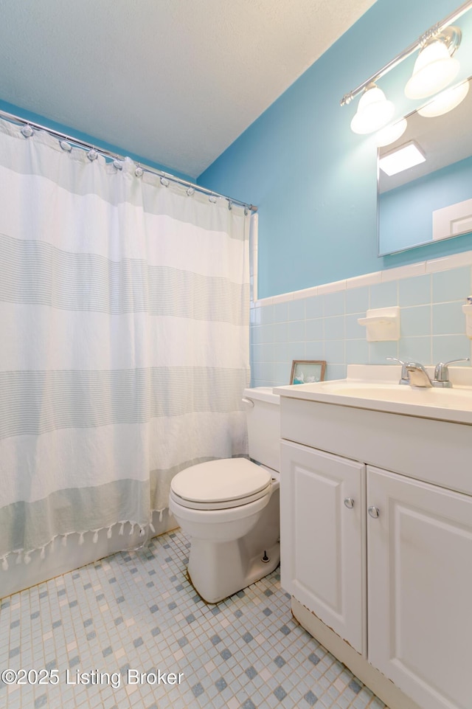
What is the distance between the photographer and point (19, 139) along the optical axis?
111 cm

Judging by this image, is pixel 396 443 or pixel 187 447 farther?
pixel 187 447

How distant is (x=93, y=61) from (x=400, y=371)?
1959 mm

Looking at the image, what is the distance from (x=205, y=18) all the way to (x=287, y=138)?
0.57 meters

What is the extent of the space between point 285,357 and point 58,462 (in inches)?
45.3

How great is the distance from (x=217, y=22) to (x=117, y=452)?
191cm

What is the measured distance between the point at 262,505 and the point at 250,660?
0.43 meters

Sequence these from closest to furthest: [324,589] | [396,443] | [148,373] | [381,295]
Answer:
[396,443] → [324,589] → [381,295] → [148,373]

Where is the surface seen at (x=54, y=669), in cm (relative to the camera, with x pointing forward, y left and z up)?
(86, 55, -96)

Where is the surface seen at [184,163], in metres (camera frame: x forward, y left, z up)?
(2.04, 0.38, 1.38)

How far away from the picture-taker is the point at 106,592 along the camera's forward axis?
114cm

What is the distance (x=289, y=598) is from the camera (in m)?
1.11

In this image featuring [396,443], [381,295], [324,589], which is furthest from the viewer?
[381,295]

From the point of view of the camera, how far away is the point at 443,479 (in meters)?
0.58

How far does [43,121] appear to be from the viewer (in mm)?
1636

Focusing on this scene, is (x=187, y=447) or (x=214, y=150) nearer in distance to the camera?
(x=187, y=447)

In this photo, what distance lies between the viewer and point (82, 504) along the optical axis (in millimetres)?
1247

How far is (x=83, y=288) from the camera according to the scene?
124 centimetres

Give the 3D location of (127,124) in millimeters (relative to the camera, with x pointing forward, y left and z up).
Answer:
(1686, 650, 1374)

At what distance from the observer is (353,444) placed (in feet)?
2.42

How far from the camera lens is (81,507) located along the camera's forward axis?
49.1 inches

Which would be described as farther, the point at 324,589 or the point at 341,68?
the point at 341,68

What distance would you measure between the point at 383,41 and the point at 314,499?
170 centimetres
